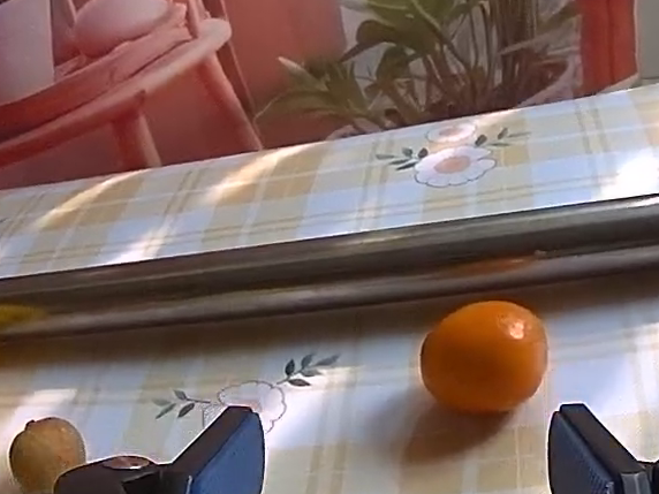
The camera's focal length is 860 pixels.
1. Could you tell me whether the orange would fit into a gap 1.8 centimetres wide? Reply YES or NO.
NO
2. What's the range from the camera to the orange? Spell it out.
Twenty-six centimetres
